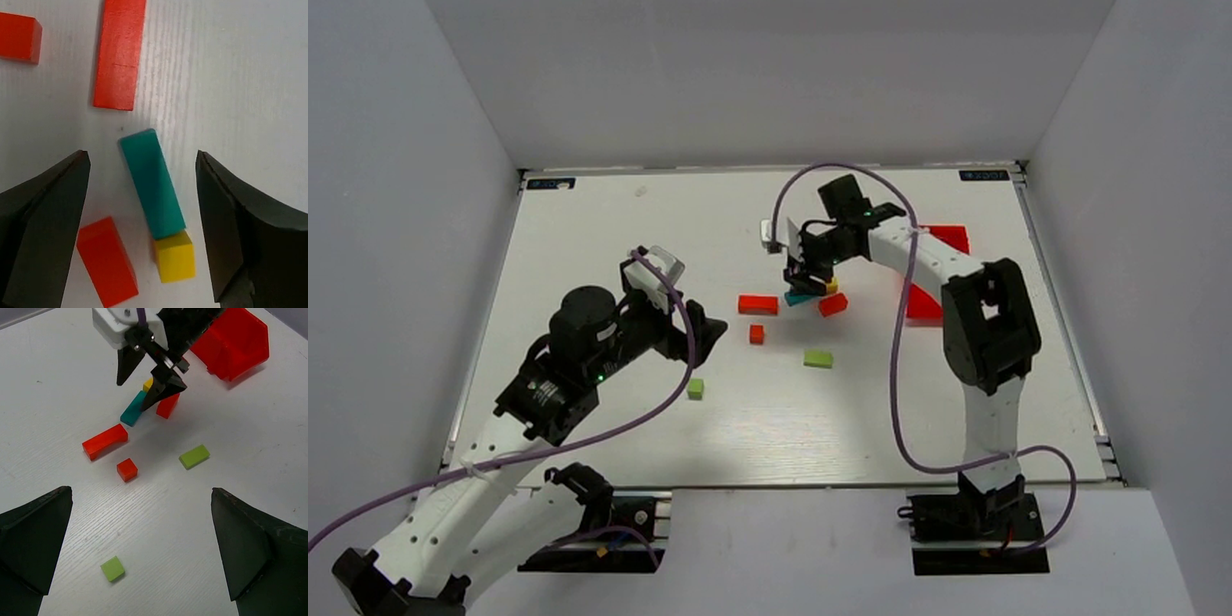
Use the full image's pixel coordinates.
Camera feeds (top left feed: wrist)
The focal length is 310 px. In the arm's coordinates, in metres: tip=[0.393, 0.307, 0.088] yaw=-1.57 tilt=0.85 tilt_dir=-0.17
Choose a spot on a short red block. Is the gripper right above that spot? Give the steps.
Short red block: pixel (106, 261)
Where the gripper would land: (129, 144)
Gap right in the picture ≈ -0.017 m
Gap up in the picture ≈ -0.075 m
Picture right, in the arm's axes = (cos(yaw), sin(yaw)) = (cos(-1.57), sin(-1.57)) = (0.001, -1.000)
Picture up, in the arm's axes = (-sin(yaw), cos(yaw)) = (1.000, 0.001)
Move = gap right × picture right + gap up × picture up = -0.017 × (0.001, -1.000) + (-0.075) × (1.000, 0.001) = (-0.075, 0.017) m
Target = tip + move = (0.393, 0.307) + (-0.075, 0.017) = (0.318, 0.324) m
Length of the move = √((-0.075)² + 0.017²) = 0.077 m
Lined up (within 0.02 m)? 0.077 ≥ 0.02, so no
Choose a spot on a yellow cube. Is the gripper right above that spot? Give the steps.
Yellow cube: pixel (174, 256)
Where the gripper would land: (129, 144)
Gap right in the picture ≈ 0.029 m
Gap up in the picture ≈ -0.074 m
Picture right, in the arm's axes = (cos(yaw), sin(yaw)) = (cos(-1.57), sin(-1.57)) = (0.001, -1.000)
Picture up, in the arm's axes = (-sin(yaw), cos(yaw)) = (1.000, 0.001)
Move = gap right × picture right + gap up × picture up = 0.029 × (0.001, -1.000) + (-0.074) × (1.000, 0.001) = (-0.074, -0.029) m
Target = tip + move = (0.393, 0.307) + (-0.074, -0.029) = (0.319, 0.278) m
Length of the move = √((-0.074)² + (-0.029)²) = 0.079 m
Lined up (within 0.02 m)? 0.079 ≥ 0.02, so no
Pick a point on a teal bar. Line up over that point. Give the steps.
Teal bar: pixel (153, 182)
Where the gripper would land: (129, 144)
Gap right in the picture ≈ 0.016 m
Gap up in the picture ≈ -0.026 m
Picture right, in the arm's axes = (cos(yaw), sin(yaw)) = (cos(-1.57), sin(-1.57)) = (0.001, -1.000)
Picture up, in the arm's axes = (-sin(yaw), cos(yaw)) = (1.000, 0.001)
Move = gap right × picture right + gap up × picture up = 0.016 × (0.001, -1.000) + (-0.026) × (1.000, 0.001) = (-0.026, -0.016) m
Target = tip + move = (0.393, 0.307) + (-0.026, -0.016) = (0.367, 0.291) m
Length of the move = √((-0.026)² + (-0.016)²) = 0.031 m
Lined up already (within 0.02 m)? 0.031 ≥ 0.02, so no
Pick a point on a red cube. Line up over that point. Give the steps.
Red cube: pixel (13, 36)
Where the gripper would land: (129, 144)
Gap right in the picture ≈ -0.070 m
Gap up in the picture ≈ 0.066 m
Picture right, in the arm's axes = (cos(yaw), sin(yaw)) = (cos(-1.57), sin(-1.57)) = (0.001, -1.000)
Picture up, in the arm's axes = (-sin(yaw), cos(yaw)) = (1.000, 0.001)
Move = gap right × picture right + gap up × picture up = -0.070 × (0.001, -1.000) + 0.066 × (1.000, 0.001) = (0.066, 0.070) m
Target = tip + move = (0.393, 0.307) + (0.066, 0.070) = (0.459, 0.377) m
Length of the move = √(0.066² + 0.070²) = 0.096 m
Lined up already (within 0.02 m)? 0.096 ≥ 0.02, so no
